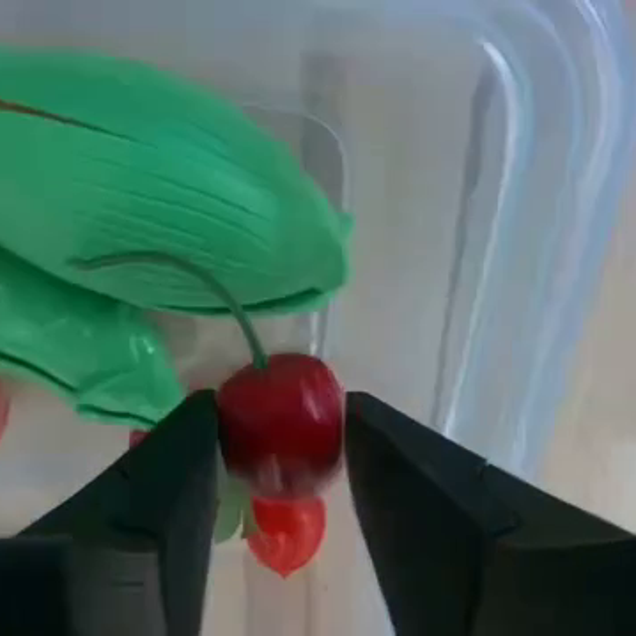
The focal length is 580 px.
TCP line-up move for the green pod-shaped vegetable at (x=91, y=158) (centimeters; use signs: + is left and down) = +4.0, -4.6
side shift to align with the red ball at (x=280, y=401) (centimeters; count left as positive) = +0.4
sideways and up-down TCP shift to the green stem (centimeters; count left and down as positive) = +3.2, -2.5
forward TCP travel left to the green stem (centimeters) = 2.4
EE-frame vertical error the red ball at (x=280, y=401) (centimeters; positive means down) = -0.6
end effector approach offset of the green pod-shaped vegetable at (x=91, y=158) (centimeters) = 2.2
